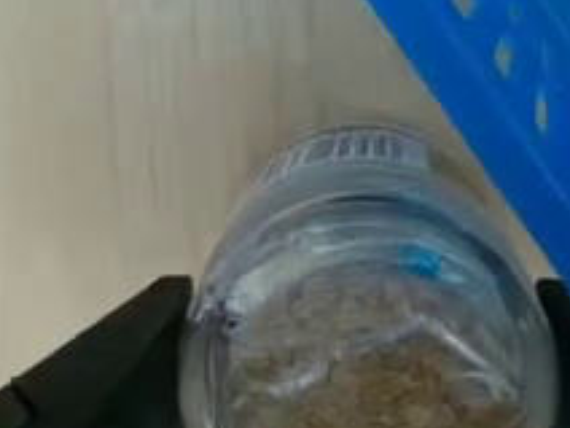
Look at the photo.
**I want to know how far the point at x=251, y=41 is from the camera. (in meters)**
0.131 meters.

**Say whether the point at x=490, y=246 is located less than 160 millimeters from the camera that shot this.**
Yes.

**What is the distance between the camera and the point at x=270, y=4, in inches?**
5.1 inches.

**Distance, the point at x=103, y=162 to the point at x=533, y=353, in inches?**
3.1 inches.

